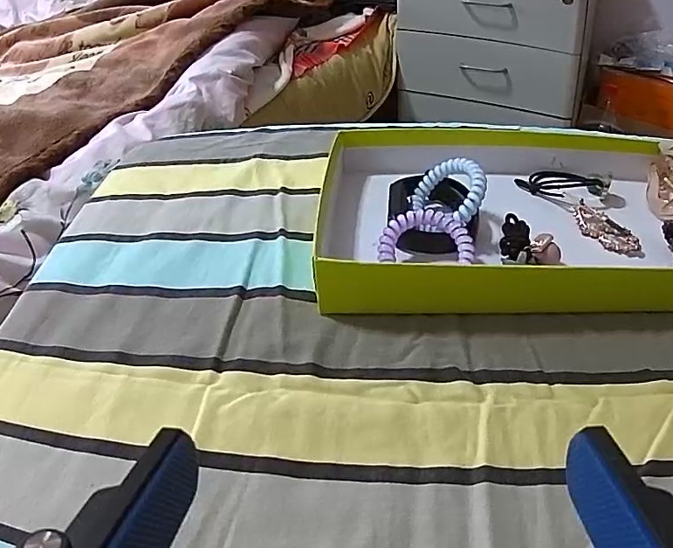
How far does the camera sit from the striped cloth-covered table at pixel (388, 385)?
23.4 cm
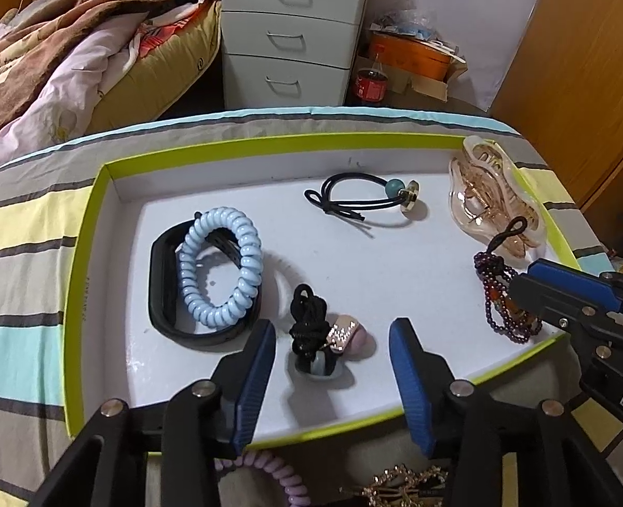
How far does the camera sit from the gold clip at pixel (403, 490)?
11.1 cm
